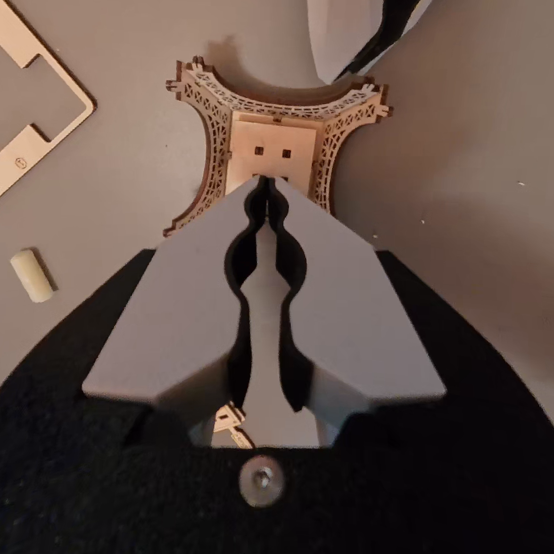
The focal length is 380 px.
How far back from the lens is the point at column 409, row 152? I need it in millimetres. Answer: 151 millimetres
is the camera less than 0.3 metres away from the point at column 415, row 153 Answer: yes
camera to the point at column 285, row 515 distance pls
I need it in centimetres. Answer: 5.2 centimetres
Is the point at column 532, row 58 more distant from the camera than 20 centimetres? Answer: no
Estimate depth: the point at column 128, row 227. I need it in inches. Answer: 6.9 inches
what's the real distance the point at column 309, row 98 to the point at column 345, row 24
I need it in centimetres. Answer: 4.7 centimetres
